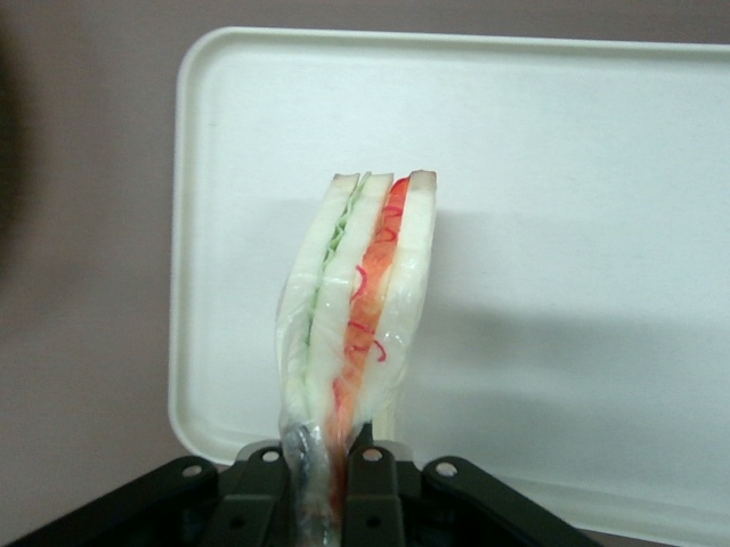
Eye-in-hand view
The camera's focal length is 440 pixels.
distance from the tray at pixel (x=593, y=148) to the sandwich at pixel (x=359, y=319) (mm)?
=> 179 mm
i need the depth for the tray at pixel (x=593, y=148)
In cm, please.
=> 23.7 cm
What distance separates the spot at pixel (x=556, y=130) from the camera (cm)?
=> 23.8 cm
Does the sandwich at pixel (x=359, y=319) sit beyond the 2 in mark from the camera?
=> yes
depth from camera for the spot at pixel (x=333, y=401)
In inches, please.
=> 5.2 in
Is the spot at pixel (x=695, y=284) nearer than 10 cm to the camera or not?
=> no
